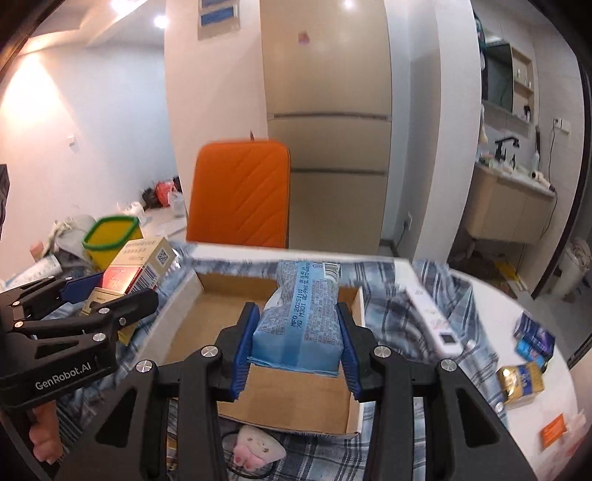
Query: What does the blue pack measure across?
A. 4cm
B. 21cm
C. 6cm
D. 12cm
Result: A. 4cm
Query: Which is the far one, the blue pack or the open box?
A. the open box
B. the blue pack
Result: A. the open box
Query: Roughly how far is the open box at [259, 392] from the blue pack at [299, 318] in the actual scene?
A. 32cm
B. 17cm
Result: B. 17cm
